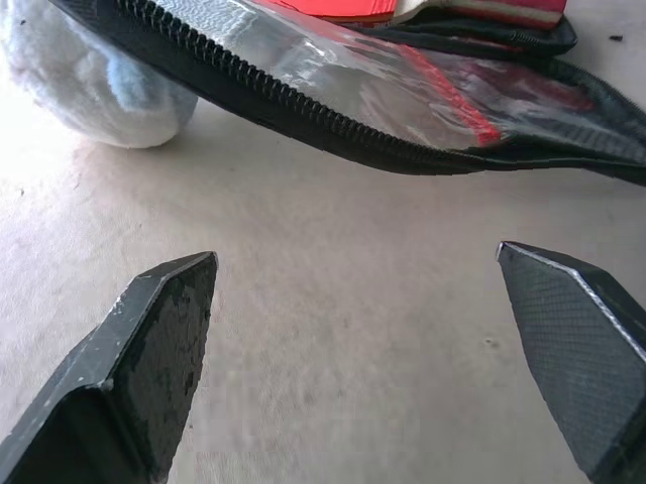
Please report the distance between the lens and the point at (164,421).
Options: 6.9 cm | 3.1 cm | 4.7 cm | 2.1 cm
6.9 cm
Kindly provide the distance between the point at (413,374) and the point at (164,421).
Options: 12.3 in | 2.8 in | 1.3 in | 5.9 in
2.8 in
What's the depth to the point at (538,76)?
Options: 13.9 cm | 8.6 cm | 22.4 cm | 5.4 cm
22.4 cm
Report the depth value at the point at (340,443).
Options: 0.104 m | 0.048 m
0.104 m
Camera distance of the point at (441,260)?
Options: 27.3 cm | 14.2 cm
14.2 cm
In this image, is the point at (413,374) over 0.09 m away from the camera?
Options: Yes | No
Yes
